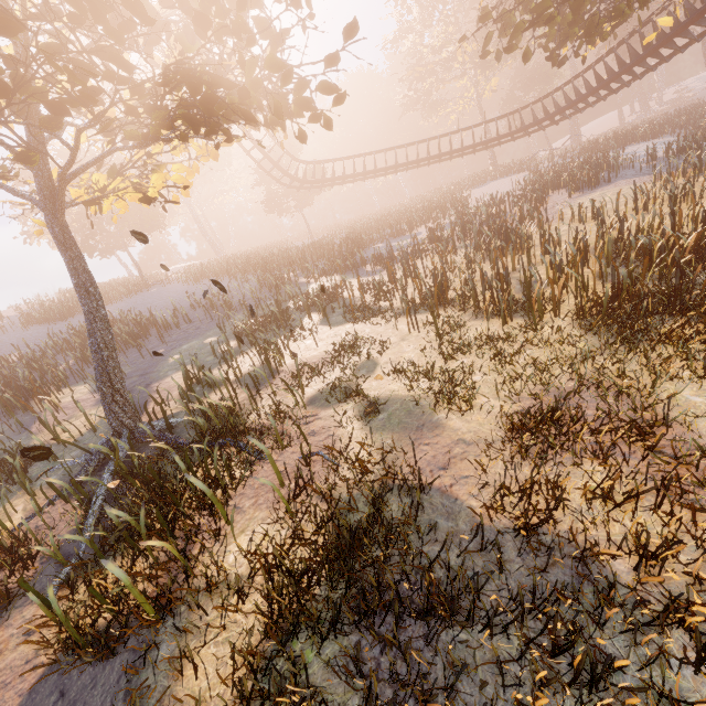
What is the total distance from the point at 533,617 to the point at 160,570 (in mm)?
4989

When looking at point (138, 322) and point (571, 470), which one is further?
point (138, 322)

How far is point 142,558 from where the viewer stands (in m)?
5.32

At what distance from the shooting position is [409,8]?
126ft

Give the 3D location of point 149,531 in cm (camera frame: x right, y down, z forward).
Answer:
(-332, 291, 576)

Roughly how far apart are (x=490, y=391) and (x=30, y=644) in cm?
798

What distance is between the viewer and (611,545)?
374 centimetres

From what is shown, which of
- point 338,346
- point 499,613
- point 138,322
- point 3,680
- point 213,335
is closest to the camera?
point 499,613

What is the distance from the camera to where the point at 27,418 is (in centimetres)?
1204

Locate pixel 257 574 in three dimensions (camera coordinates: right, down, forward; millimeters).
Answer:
(-1273, 2952, 4711)

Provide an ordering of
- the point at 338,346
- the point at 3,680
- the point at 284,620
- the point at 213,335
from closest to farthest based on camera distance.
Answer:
the point at 284,620 → the point at 3,680 → the point at 338,346 → the point at 213,335

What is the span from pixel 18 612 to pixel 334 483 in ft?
16.6

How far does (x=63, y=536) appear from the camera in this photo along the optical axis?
5293 millimetres

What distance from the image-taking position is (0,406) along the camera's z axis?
38.0 ft

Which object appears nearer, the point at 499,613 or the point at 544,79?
the point at 499,613

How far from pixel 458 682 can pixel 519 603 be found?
87 centimetres

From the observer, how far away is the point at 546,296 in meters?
9.99

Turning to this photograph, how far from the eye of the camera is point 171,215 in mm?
52594

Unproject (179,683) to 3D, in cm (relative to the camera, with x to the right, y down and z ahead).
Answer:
(-187, 355, 379)

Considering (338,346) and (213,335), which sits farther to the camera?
(213,335)

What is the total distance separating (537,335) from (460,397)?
294cm

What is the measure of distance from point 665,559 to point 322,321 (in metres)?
11.6

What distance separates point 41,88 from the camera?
5.12 meters
